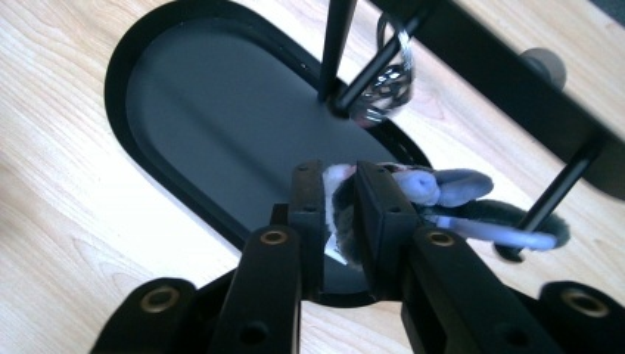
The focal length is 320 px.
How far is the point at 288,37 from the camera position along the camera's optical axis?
0.280 m

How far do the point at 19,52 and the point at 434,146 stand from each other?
37.3 cm

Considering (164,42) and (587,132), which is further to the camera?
(164,42)

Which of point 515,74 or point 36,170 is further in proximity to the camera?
point 36,170

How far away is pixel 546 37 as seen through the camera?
0.293 m

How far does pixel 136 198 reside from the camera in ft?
0.897

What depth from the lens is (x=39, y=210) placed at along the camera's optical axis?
0.888 feet

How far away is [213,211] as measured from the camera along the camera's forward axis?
0.274 metres

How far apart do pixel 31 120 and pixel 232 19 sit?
194 mm

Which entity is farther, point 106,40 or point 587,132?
point 106,40

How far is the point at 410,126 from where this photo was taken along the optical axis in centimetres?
28.4

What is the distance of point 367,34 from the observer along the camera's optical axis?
0.946 feet

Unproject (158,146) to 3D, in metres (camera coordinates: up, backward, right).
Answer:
(0.026, -0.276, -0.132)

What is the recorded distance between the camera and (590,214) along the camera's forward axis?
283 millimetres

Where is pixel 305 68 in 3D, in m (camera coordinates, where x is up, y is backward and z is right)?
(0.094, -0.279, -0.005)

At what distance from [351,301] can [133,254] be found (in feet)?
0.618

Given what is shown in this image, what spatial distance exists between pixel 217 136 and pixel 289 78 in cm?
8.0
